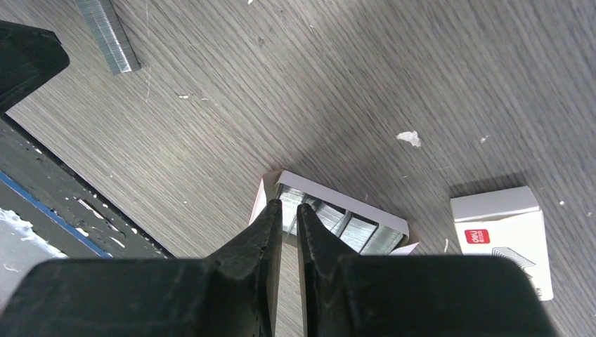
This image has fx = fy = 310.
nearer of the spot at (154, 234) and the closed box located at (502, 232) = The closed box located at (502, 232)
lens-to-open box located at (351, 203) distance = 0.15 metres
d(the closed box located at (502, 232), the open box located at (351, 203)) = 0.06 metres
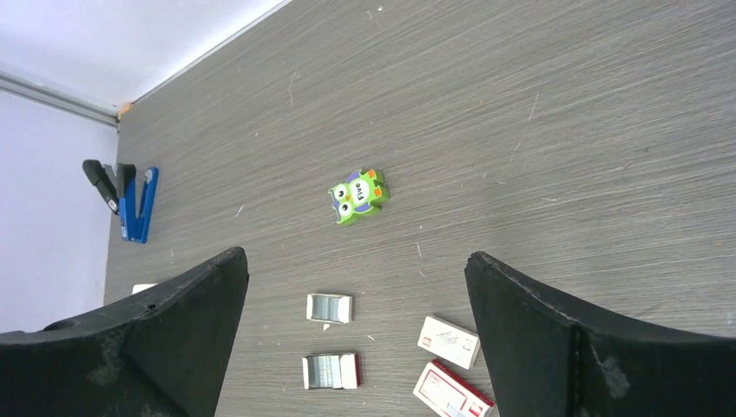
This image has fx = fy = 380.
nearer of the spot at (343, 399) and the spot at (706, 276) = The spot at (706, 276)
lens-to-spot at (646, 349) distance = 0.06 metres
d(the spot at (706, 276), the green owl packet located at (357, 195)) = 0.32 metres
